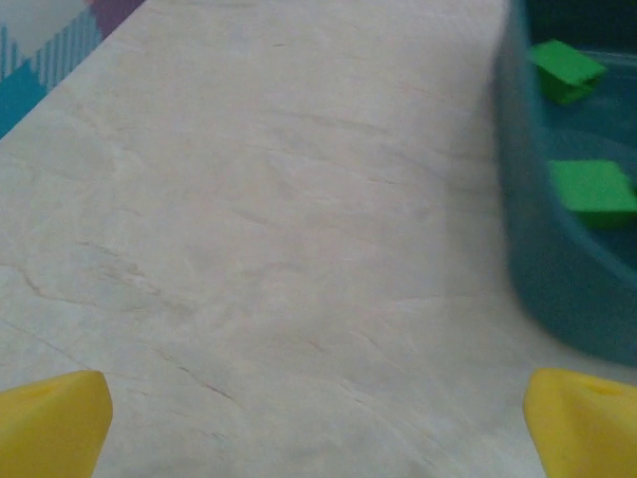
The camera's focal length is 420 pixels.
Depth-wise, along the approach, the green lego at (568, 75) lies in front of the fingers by 196 millimeters.
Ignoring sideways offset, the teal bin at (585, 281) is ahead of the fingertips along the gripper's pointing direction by 45 millimeters.
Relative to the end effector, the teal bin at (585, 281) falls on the right.
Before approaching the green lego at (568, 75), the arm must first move 154 millimeters to the right and 51 millimeters up.
